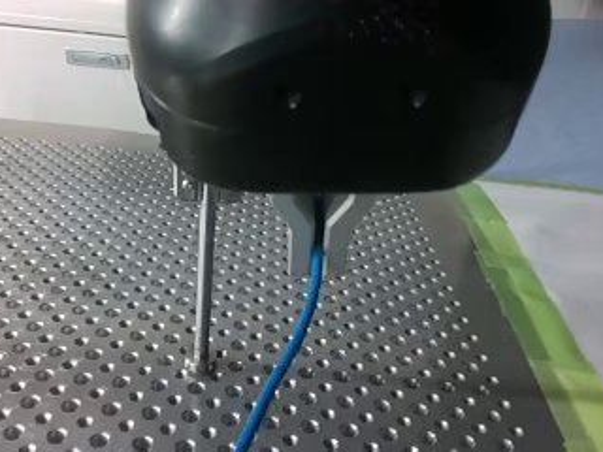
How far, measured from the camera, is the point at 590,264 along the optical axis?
509 mm

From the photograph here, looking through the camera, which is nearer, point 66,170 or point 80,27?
point 66,170

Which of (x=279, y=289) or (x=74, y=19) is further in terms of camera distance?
(x=74, y=19)

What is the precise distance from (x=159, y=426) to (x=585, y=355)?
275 millimetres

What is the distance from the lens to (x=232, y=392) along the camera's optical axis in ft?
1.005

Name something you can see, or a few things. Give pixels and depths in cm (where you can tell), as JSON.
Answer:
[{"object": "blue cable", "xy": [291, 349]}, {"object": "thin metal post", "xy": [204, 274], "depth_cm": 28.8}, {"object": "perforated table", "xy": [8, 311], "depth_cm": 33.9}]

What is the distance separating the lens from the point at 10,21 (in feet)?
3.371

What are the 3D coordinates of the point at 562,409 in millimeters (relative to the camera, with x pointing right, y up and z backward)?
(146, -103, -326)

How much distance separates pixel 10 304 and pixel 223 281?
136mm

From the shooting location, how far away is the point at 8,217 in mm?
445

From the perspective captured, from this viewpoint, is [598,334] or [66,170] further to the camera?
[66,170]

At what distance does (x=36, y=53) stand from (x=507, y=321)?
0.985m

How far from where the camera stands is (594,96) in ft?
2.952

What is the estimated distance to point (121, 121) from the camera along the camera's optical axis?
111.3 cm

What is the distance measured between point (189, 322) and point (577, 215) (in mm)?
446

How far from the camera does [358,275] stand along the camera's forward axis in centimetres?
43.0

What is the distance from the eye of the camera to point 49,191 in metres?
0.496

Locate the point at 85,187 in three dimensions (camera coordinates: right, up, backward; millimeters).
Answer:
(-196, 35, -514)
